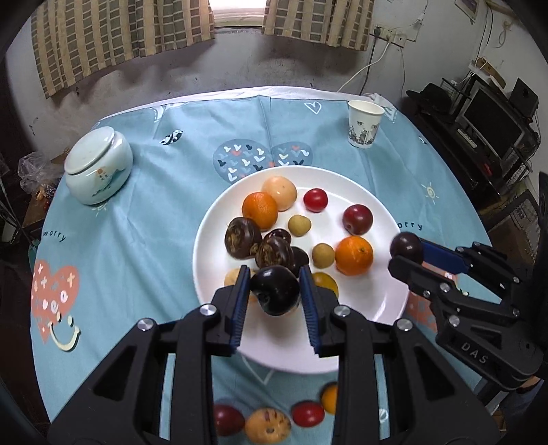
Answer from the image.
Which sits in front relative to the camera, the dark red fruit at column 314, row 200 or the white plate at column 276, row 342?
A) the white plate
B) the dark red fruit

A

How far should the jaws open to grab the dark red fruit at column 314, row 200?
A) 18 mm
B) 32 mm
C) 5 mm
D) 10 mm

B

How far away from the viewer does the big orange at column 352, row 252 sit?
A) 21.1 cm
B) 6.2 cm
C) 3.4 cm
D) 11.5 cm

A

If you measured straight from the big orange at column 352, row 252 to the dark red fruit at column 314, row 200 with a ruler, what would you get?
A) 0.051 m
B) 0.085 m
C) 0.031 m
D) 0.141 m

B

